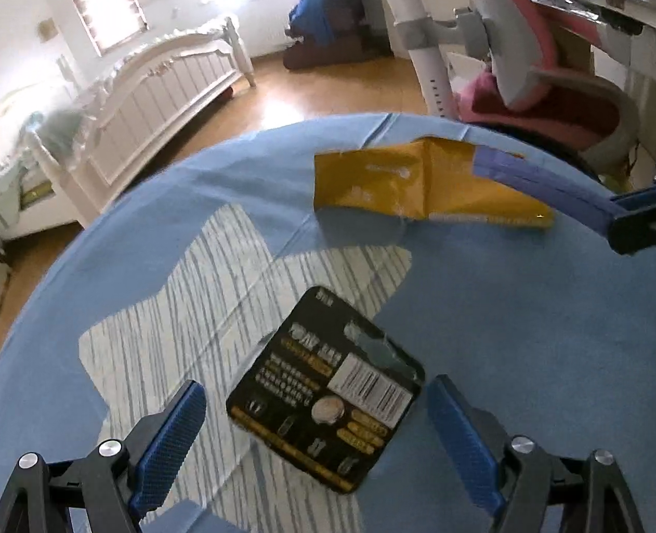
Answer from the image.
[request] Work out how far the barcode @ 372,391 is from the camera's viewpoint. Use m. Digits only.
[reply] 0.111
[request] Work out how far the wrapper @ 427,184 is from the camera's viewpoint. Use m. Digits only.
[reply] 0.153
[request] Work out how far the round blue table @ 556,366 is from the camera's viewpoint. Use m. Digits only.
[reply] 0.107
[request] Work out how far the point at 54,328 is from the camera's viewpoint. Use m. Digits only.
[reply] 0.174
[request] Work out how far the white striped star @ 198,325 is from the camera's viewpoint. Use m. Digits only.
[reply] 0.157
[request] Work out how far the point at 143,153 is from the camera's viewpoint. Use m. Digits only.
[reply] 1.403
